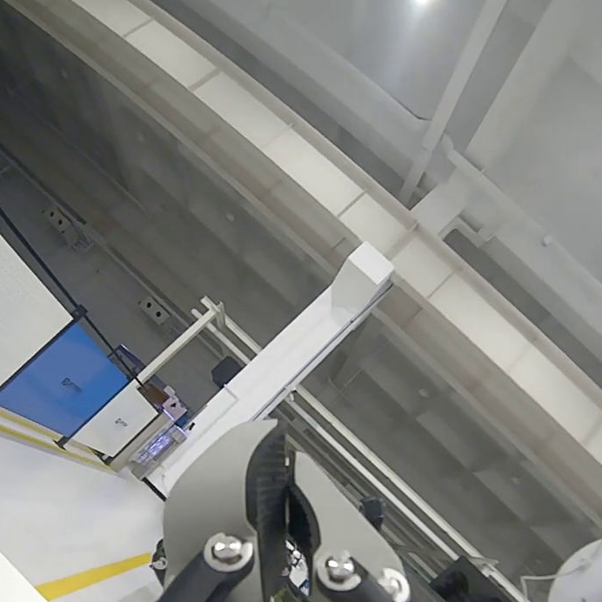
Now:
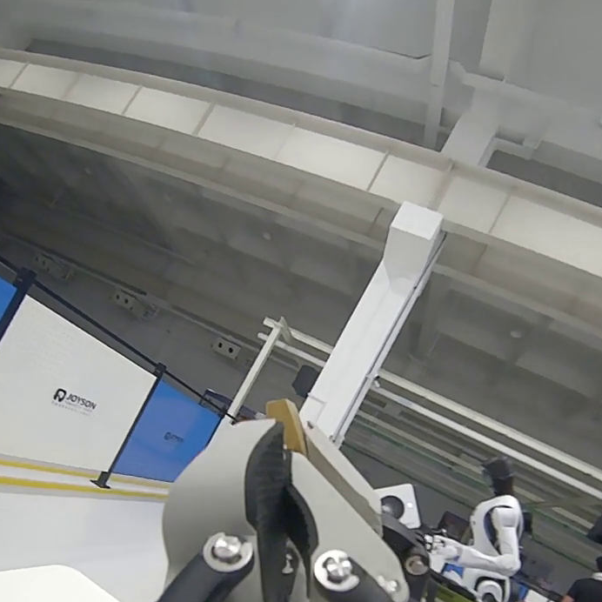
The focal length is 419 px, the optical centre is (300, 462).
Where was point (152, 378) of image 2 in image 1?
[68, 318]
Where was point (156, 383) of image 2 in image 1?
[70, 323]
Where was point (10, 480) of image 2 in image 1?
out of view
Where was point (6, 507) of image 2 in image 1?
out of view
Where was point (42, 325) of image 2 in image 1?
out of view
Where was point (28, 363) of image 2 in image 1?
out of view
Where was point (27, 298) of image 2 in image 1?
out of view
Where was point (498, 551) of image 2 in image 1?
hidden
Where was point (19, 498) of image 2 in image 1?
out of view
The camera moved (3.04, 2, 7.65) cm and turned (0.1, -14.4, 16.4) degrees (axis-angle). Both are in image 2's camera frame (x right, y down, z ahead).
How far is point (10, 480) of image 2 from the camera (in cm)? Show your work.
Same point in image 1: out of view, so can't triangulate
Estimated depth: about 250.6 cm
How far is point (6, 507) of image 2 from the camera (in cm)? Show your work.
Same point in image 1: out of view, so can't triangulate
Estimated depth: about 217.0 cm
